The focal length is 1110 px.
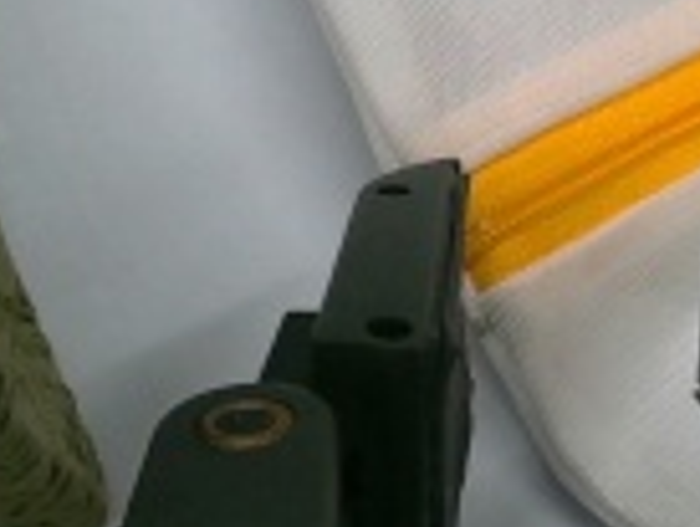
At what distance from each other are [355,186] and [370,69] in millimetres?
16

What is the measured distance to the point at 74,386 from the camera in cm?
13.8

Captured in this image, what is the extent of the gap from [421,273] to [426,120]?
0.207 ft

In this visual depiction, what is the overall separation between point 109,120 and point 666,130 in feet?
0.24

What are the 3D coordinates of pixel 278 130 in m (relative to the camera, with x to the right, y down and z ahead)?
(-0.009, -0.018, 0.152)

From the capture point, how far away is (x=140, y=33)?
159 mm

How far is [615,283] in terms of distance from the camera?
0.435 ft

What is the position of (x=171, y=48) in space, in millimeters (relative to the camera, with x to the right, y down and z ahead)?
(-24, -30, 158)

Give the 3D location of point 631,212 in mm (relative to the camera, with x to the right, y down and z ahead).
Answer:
(36, -7, 138)

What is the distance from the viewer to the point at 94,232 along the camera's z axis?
146 mm

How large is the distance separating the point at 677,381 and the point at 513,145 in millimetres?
39

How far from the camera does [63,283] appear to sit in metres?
0.14

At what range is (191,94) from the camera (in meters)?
0.15

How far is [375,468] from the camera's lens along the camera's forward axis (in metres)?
0.08

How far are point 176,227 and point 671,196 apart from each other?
6.4 centimetres

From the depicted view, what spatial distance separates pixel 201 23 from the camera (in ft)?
0.52

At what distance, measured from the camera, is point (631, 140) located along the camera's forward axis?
143 mm

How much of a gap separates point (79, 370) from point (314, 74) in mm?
50
